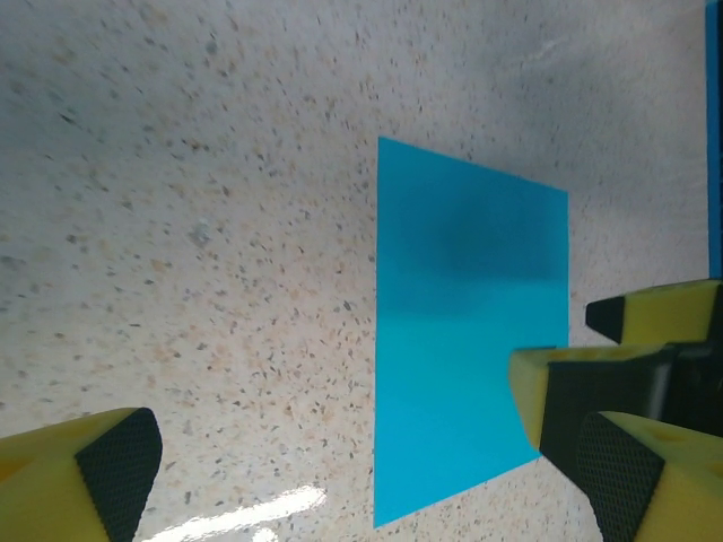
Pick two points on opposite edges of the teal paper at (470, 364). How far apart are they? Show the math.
Physical size ≈ 18.9 cm
Endpoints: (469, 487), (474, 165)
Size in pixels = √((474 − 469)² + (487 − 165)²) = 322 px
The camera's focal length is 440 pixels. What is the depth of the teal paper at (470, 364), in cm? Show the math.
Depth = focal length × physical size / size in pixels = 440 × 18.9 / 322 = 25.8 cm
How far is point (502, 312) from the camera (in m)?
0.277
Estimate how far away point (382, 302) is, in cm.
21.6
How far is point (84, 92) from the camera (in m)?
0.140
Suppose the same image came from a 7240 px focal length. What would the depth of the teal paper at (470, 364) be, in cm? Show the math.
Depth = focal length × physical size / size in pixels = 7240 × 18.9 / 322 = 425.0 cm
